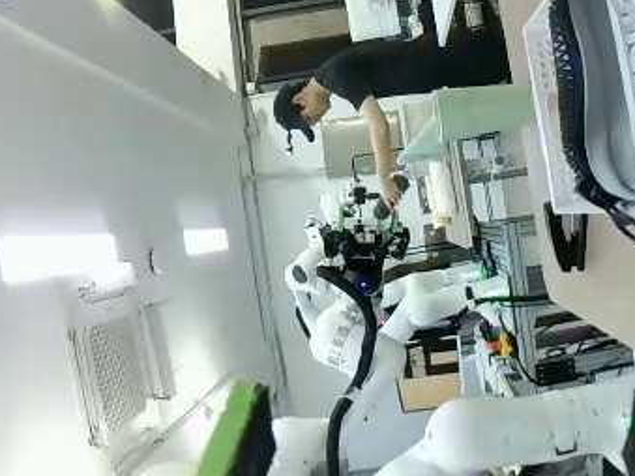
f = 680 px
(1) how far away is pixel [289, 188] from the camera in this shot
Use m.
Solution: 6.09 m.
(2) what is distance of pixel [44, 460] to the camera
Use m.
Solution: 3.08 m.
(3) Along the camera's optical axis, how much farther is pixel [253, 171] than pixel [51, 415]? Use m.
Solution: 2.92 m.
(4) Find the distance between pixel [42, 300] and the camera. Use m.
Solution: 3.32 m.
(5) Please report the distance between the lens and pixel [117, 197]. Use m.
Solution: 4.16 m.
